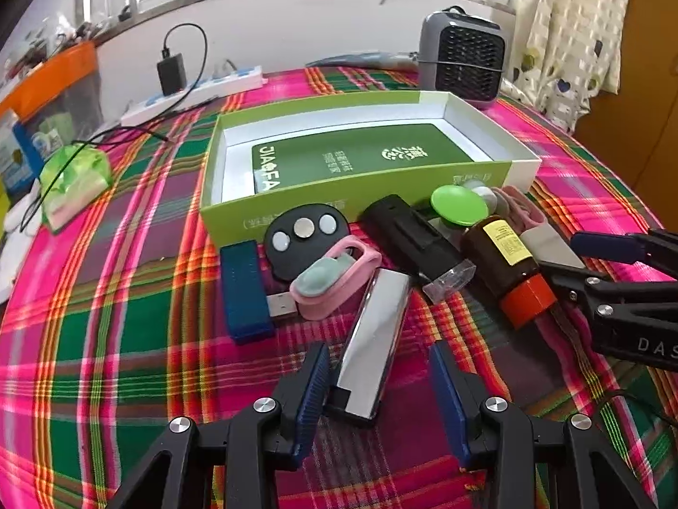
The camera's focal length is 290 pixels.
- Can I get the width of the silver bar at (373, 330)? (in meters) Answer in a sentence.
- To fit around the silver bar at (373, 330), the fingers should spread 0.021 meters.
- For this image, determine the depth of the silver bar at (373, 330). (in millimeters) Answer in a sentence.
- The silver bar at (373, 330) has a depth from the camera of 127 millimeters.
